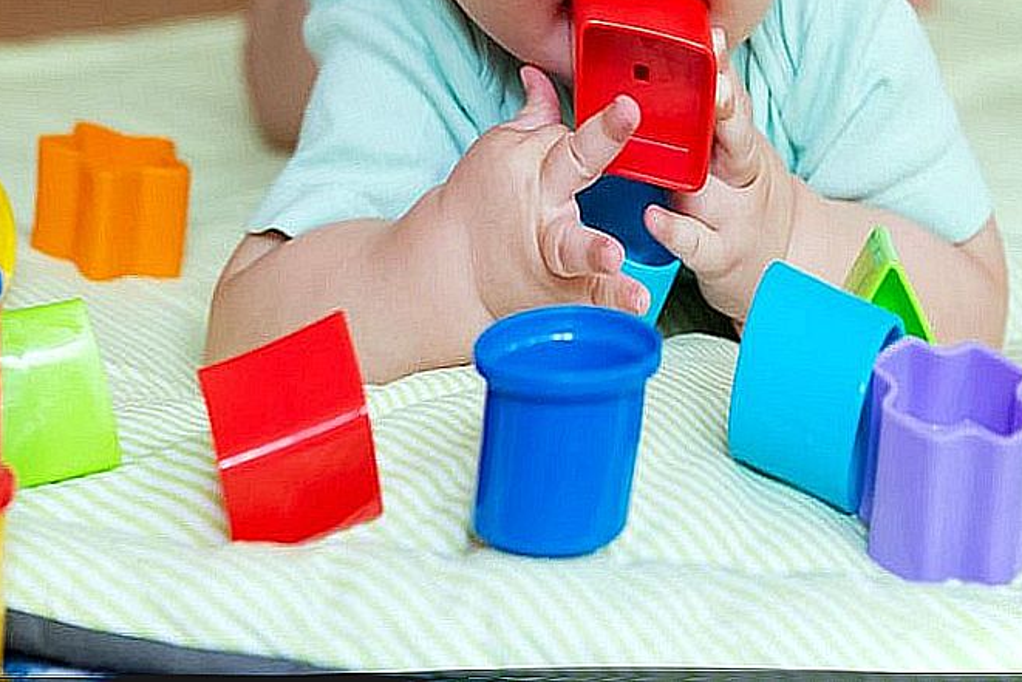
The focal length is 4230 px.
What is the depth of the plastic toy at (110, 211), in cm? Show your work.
Edge pixels: (34, 199), (190, 199)
Physical span ≈ 4.2 cm
Span in the image = 190 − 34 = 156 px
Depth = focal length × physical span / span in the image = 4230 × 4.2 / 156 = 113.9 cm
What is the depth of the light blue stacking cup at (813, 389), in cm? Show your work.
Edge pixels: (832, 286), (786, 486)
Physical span ≈ 4.7 cm
Span in the image = √((832 − 786)² + (486 − 286)²) = 205 px
Depth = focal length × physical span / span in the image = 4230 × 4.7 / 205 = 97.0 cm
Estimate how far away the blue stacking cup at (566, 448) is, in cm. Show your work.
Edge pixels: (566, 305), (566, 559)
Physical span ≈ 5.6 cm
Span in the image = 559 − 305 = 254 px
Depth = focal length × physical span / span in the image = 4230 × 5.6 / 254 = 93.3 cm
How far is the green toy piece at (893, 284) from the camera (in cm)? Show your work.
Edge pixels: (876, 227), (928, 342)
Physical span ≈ 3.0 cm
Span in the image = √((928 − 876)² + (342 − 227)²) = 126 px
Depth = focal length × physical span / span in the image = 4230 × 3.0 / 126 = 100.7 cm
